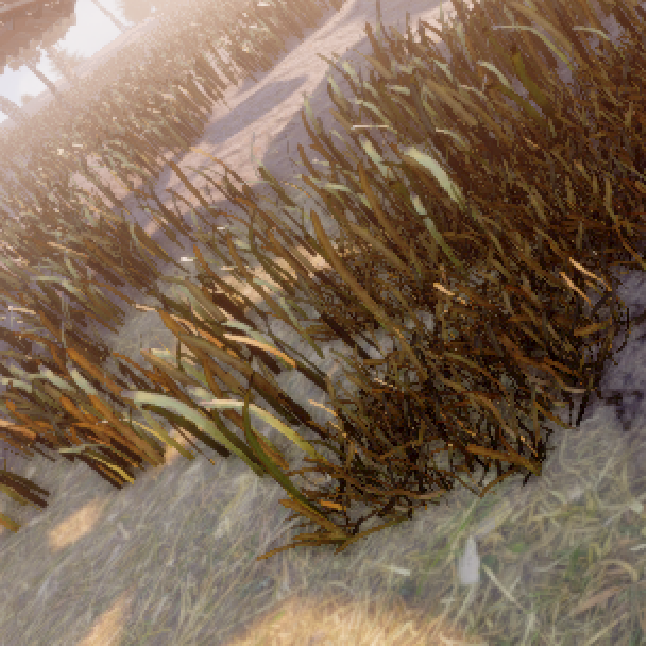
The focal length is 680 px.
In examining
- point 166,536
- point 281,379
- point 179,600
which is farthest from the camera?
point 281,379

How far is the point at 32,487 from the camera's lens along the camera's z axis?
26.9ft

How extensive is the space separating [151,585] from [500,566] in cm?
307

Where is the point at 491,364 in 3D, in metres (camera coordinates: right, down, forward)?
(0.90, 0.21, 3.50)

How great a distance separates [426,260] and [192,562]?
2613mm

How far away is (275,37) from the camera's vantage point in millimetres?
15374

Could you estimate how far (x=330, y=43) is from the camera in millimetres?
13410

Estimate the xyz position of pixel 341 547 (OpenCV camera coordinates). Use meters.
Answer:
(0.12, 1.01, 3.28)

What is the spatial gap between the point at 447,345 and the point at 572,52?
9.09 feet

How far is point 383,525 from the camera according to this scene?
131 inches

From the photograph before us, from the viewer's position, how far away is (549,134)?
16.1 feet

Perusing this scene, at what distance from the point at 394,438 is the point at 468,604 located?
1219 millimetres

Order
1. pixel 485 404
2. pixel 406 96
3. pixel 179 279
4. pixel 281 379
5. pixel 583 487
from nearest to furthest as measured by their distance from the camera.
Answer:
pixel 583 487
pixel 485 404
pixel 281 379
pixel 179 279
pixel 406 96

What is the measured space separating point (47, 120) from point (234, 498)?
147ft

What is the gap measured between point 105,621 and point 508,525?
11.3 ft

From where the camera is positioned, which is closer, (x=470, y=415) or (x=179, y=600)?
(x=470, y=415)

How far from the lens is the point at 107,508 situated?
22.9 feet

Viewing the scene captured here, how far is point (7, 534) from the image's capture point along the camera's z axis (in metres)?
8.30

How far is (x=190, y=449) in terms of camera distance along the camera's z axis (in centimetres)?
636

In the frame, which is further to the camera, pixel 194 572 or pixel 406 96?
pixel 406 96

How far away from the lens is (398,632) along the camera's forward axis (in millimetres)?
2863

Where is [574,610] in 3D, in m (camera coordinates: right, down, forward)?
(0.85, 0.95, 2.26)

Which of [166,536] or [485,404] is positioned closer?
[485,404]
